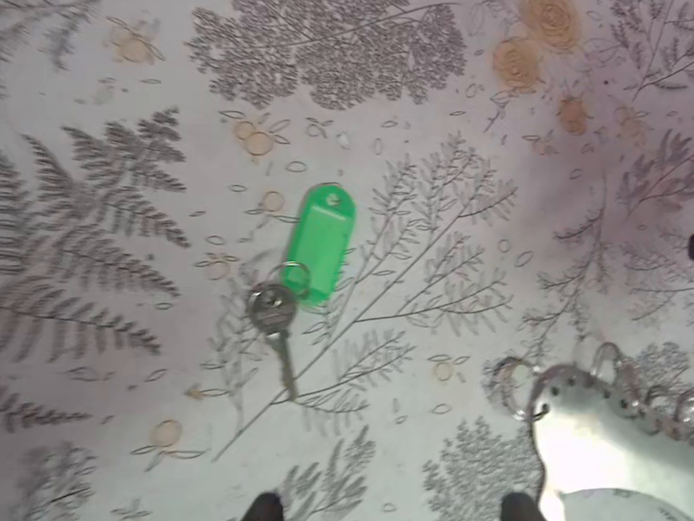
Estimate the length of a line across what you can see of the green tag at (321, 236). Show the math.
Real size: about 4.8 cm
Edges: (301, 301), (337, 185)
Apparent size = sqrt((337 - 301)^2 + (301 - 185)^2) = 121 px
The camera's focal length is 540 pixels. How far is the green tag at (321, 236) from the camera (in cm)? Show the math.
Depth = focal length * real size / apparent size = 540 * 4.8 / 121 = 21.4 cm
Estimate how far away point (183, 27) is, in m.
0.23
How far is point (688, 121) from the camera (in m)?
0.32
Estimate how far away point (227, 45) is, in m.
0.23
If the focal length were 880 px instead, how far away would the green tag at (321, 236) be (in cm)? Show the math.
Depth = focal length * real size / apparent size = 880 * 4.8 / 121 = 34.9 cm
